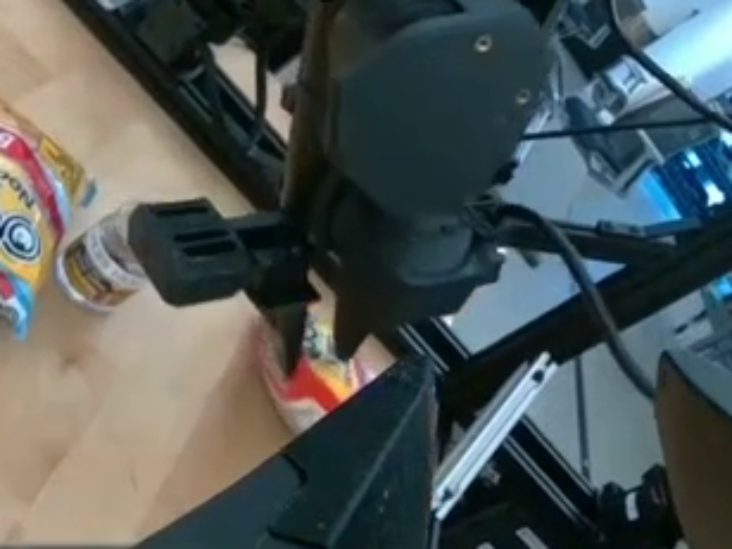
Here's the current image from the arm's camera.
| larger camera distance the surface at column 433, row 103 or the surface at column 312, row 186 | The surface at column 312, row 186 |
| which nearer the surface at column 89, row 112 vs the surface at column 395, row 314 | The surface at column 395, row 314 |
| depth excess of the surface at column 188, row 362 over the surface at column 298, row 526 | 39.3 centimeters |
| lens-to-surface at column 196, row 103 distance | 55.9 centimeters |
